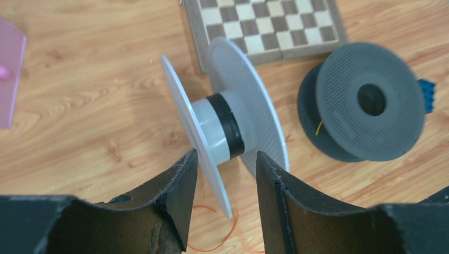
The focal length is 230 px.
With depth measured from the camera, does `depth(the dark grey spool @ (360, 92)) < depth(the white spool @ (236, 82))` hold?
no
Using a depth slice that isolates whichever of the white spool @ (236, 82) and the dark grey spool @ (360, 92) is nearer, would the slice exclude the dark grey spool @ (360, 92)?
yes
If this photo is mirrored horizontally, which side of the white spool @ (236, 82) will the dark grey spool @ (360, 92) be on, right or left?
left
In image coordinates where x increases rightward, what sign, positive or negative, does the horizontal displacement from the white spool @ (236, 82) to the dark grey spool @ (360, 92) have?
positive
